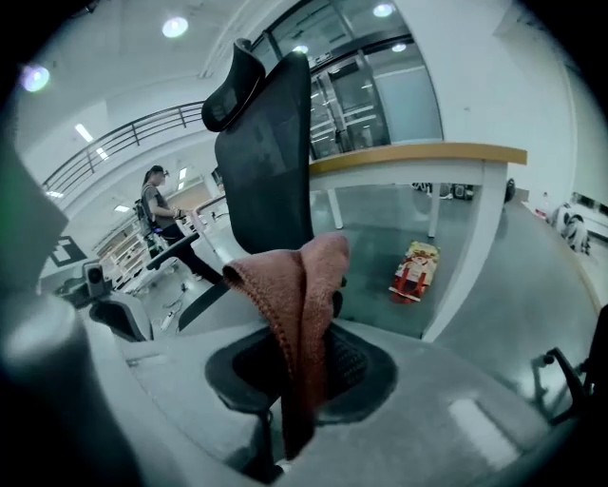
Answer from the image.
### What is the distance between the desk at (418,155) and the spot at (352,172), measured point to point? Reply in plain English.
The 3D distance between the desk at (418,155) and the spot at (352,172) comes to 4.5 in.

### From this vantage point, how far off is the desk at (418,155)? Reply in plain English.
The camera depth at the desk at (418,155) is 6.2 in.

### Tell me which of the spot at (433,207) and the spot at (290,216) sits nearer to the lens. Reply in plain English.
Of the two, the spot at (433,207) and the spot at (290,216), the one nearest the camera is the spot at (290,216).

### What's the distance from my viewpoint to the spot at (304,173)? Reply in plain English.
The spot at (304,173) sits 9.9 in from the camera.

